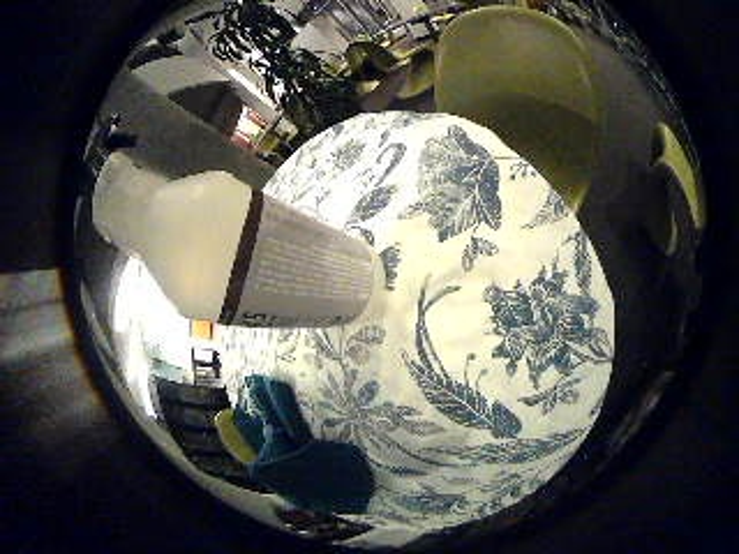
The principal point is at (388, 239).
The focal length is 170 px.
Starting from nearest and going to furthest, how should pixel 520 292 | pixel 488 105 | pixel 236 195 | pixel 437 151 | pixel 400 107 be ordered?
pixel 236 195 → pixel 520 292 → pixel 437 151 → pixel 488 105 → pixel 400 107

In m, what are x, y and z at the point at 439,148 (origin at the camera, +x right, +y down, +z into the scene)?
(0.049, -0.086, 0.165)

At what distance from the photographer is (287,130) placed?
8.461 feet

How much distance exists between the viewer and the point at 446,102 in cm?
42.5

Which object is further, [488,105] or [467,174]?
[488,105]

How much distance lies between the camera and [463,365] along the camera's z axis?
0.306ft

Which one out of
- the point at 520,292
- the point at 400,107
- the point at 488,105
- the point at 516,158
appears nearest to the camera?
the point at 520,292

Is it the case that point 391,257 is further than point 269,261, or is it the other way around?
point 391,257

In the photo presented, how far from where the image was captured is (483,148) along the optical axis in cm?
13.9

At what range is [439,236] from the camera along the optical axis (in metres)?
0.135

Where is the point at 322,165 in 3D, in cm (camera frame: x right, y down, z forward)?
(-12.7, -12.4, 29.2)

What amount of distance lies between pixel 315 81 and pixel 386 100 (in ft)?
3.369

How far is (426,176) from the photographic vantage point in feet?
0.533

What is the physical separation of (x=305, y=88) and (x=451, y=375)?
1.625m

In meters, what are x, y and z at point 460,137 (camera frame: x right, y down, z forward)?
(0.070, -0.097, 0.156)

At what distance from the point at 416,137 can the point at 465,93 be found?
345 mm

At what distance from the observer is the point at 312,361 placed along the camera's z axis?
6.15 inches

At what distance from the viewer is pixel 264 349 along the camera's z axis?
0.214 meters

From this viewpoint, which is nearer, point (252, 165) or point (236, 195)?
point (236, 195)

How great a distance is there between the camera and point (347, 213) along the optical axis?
0.204 m

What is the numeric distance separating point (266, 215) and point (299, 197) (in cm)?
26.3

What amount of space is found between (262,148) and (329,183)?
10.369ft

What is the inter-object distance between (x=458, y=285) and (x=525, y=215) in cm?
7.0
